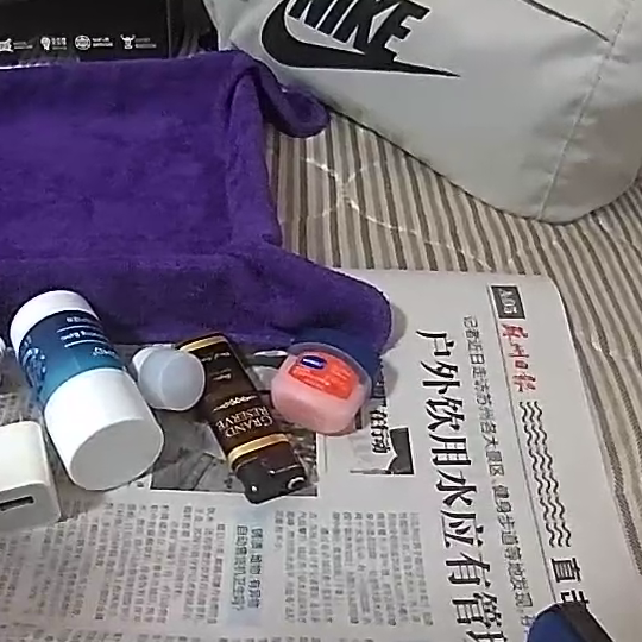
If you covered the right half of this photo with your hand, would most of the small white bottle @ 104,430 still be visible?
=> yes
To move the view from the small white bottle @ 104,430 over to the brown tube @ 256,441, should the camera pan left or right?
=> right
